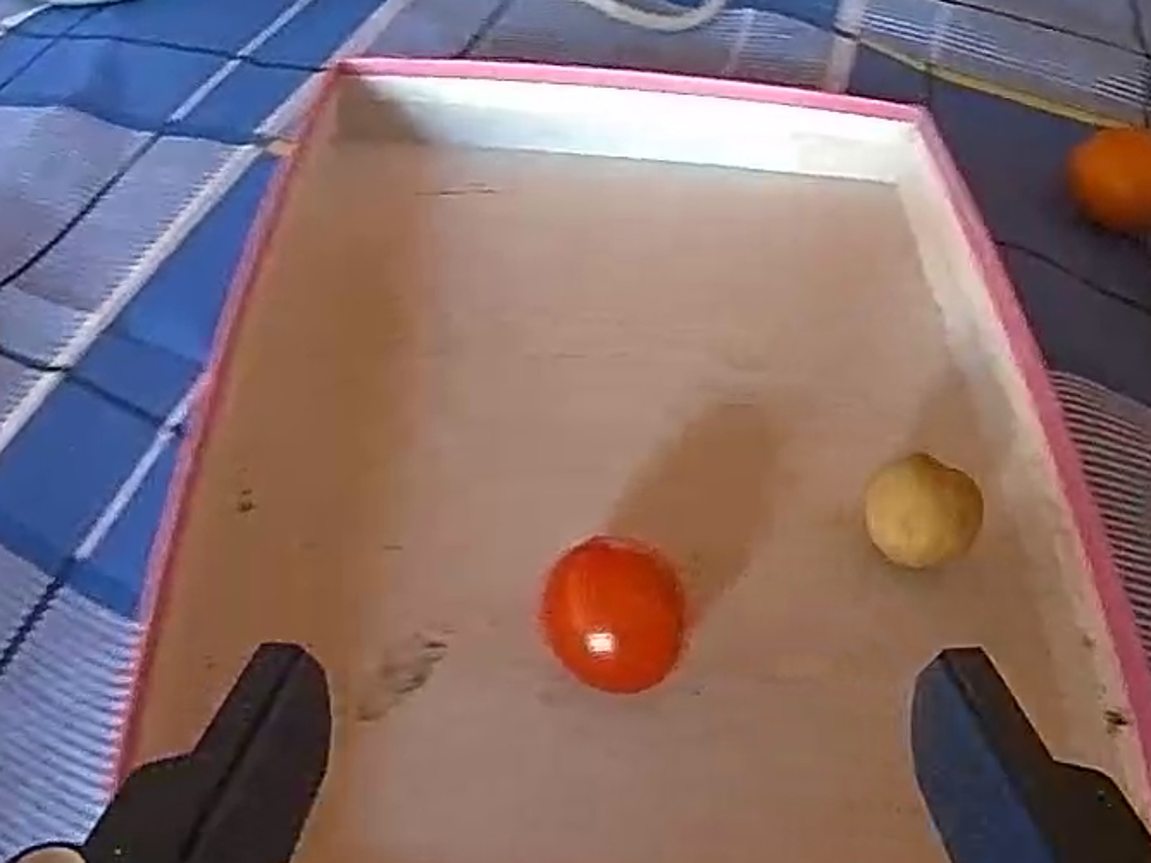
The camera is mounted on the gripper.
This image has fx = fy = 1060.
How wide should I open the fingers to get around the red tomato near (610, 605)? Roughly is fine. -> 3 cm
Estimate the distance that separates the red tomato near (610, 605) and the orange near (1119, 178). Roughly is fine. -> 25 cm
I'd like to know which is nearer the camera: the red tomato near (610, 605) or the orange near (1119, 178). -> The red tomato
